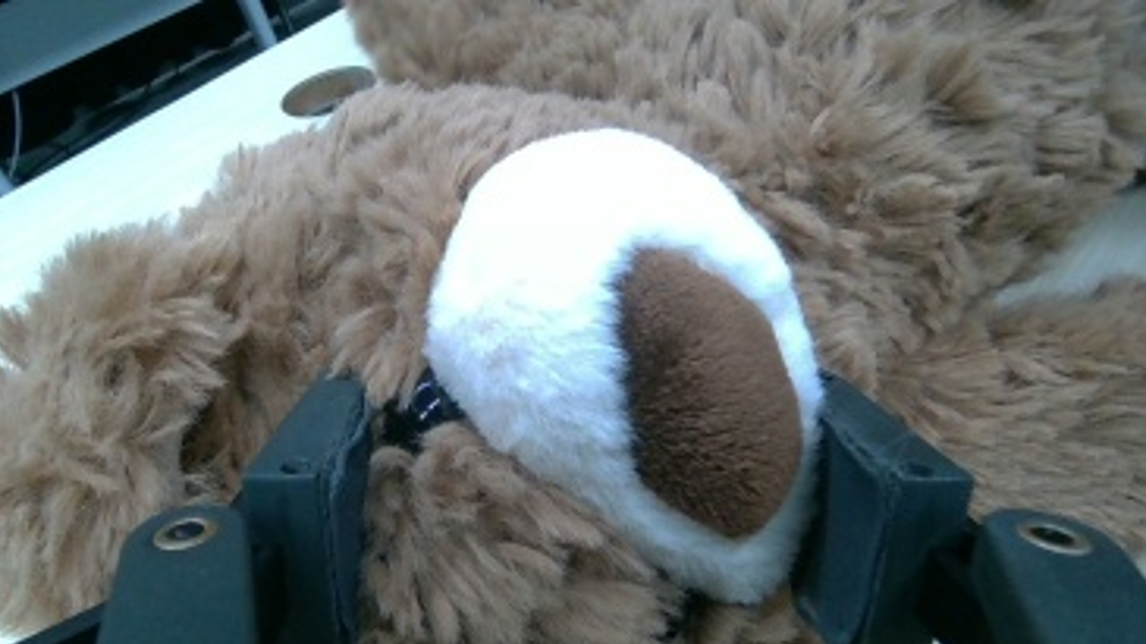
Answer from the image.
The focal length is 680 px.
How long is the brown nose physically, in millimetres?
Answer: Estimated 35 millimeters.
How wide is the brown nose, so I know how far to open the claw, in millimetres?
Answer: Somewhere near 21 millimeters.
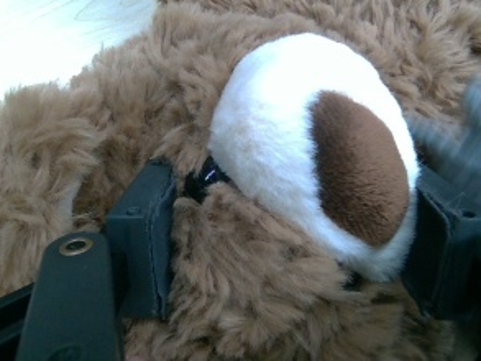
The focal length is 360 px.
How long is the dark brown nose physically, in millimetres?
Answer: Estimated 34 millimeters.
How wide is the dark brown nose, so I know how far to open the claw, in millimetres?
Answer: Somewhere near 21 millimeters.
